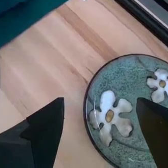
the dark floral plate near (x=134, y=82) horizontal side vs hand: right
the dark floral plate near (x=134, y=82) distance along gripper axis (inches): 7.7
